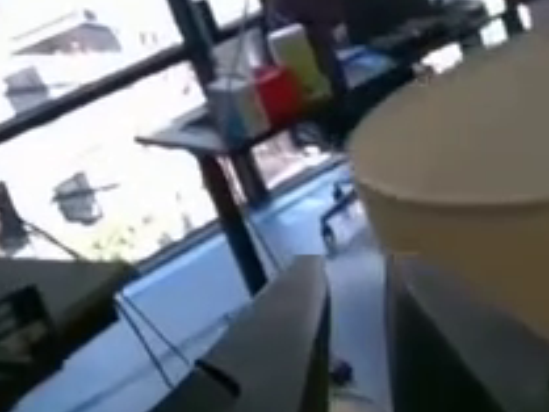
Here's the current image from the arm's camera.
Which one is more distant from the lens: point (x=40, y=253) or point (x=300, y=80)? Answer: Point (x=40, y=253).
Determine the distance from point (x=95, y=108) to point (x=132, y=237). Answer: 59 centimeters.
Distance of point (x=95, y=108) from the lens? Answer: 370 centimeters.
